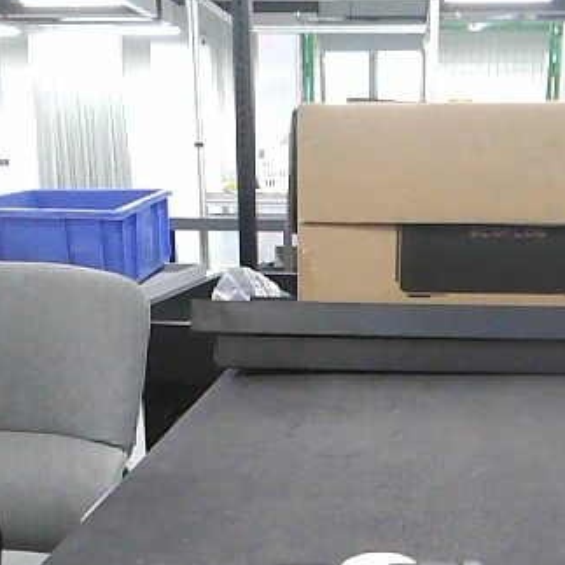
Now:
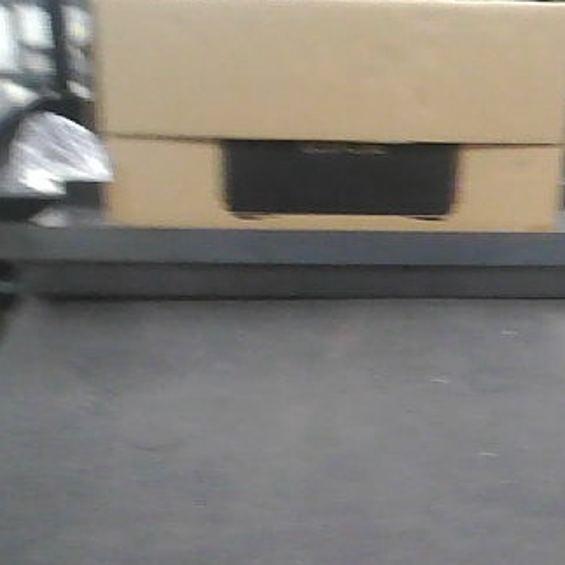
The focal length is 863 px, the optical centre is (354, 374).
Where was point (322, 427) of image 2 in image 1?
[497, 447]
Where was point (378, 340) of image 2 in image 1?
[547, 398]
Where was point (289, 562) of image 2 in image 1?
[473, 526]
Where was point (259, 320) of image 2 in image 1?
[430, 386]
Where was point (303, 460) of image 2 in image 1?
[480, 466]
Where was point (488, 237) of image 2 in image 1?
out of view
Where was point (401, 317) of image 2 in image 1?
out of view
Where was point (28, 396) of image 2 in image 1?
[224, 425]
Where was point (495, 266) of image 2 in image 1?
out of view
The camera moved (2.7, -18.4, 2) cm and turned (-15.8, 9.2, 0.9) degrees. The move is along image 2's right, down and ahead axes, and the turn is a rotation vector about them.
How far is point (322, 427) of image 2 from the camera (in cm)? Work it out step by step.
In image 1: (497, 447)
Lens distortion: small
Without the rotation = (497, 447) rotated by (15.8, -9.2, -0.9) degrees = (357, 206)
Shift in y = 206 - 427 = -221 px
Pixels from centre = 206 - 374 = -168 px
Depth = (focal length × move down - pixels from centre × move ahead) / shift = (863 × (-18.4) - (-168) × 2) / (-221) = (-15879.2 - (-336)) / (-221) = -15543.2 / (-221) = 70.3 cm
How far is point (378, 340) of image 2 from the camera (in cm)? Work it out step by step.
In image 1: (547, 398)
Lens distortion: small
Without the rotation = (547, 398) rotated by (15.8, -9.2, -0.9) degrees = (407, 155)
Shift in y = 155 - 340 = -185 px
Pixels from centre = 155 - 374 = -219 px
Depth = (focal length × move down - pixels from centre × move ahead) / shift = (863 × (-18.4) - (-219) × 2) / (-185) = (-15879.2 - (-438)) / (-185) = -15441.2 / (-185) = 83.5 cm
